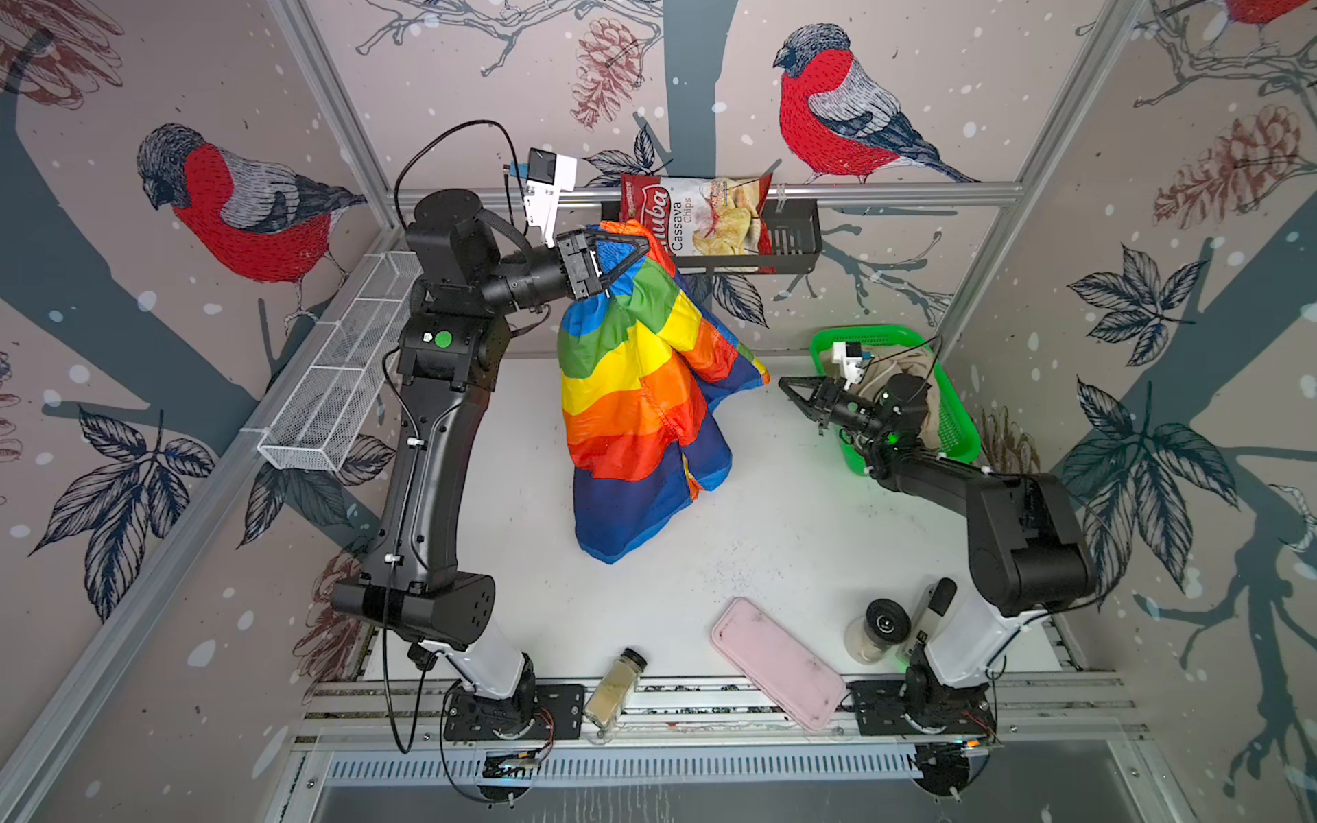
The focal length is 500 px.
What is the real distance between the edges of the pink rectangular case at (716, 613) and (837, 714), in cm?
21.6
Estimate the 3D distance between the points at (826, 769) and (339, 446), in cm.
81.7
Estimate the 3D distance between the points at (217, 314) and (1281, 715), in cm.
135.5
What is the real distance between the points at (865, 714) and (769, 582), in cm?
23.1
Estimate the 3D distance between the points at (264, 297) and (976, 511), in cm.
94.8
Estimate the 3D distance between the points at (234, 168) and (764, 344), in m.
1.032
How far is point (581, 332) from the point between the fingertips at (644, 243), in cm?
14.6
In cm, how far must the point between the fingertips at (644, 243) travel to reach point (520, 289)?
14.7
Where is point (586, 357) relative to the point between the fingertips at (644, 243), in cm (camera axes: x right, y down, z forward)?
-8.2, 12.0, 10.1
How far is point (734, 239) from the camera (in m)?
0.908
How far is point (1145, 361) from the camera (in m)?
0.715
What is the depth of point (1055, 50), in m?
0.810
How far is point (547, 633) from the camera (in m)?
0.830
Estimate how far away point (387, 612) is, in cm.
39.5
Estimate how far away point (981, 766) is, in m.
0.698
